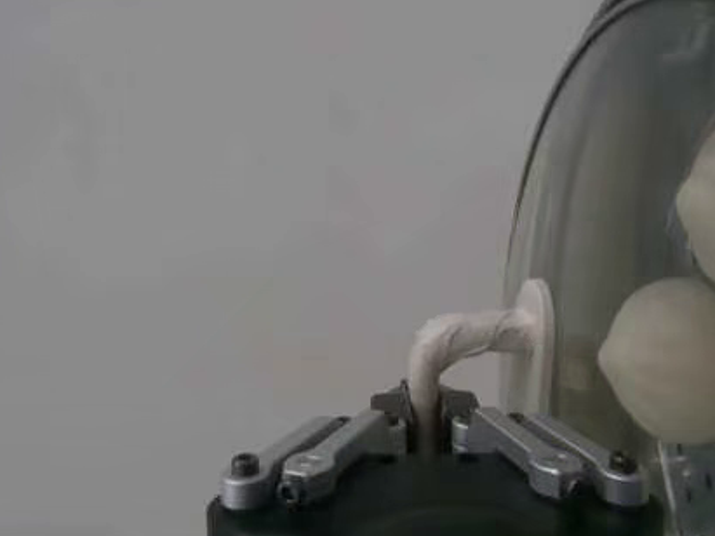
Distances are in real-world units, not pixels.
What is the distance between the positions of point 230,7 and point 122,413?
13.89 inches

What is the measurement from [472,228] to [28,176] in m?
0.373

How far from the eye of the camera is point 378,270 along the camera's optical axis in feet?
1.594

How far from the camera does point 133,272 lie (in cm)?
49.2

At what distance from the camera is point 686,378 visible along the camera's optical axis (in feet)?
0.778

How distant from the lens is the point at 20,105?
482 millimetres

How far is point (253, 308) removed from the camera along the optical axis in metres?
0.492

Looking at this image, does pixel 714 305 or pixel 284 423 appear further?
pixel 284 423

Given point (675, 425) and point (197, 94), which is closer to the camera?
point (675, 425)

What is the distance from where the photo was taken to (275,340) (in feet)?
1.622

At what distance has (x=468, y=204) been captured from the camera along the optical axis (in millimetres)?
478

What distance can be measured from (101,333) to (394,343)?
24.9 centimetres

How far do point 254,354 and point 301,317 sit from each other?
5.2 centimetres

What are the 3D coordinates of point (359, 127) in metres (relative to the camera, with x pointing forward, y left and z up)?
(0.474, -0.002, 0.116)

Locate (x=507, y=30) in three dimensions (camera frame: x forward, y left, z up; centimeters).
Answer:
(46.3, -12.3, 19.5)

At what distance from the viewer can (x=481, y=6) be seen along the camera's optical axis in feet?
1.515

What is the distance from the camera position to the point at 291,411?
0.501 metres

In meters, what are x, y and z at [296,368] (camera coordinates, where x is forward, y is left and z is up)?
(0.496, 0.052, -0.086)

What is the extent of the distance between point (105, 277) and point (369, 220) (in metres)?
0.228

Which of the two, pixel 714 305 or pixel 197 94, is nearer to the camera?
pixel 714 305

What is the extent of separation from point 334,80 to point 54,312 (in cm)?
30.7
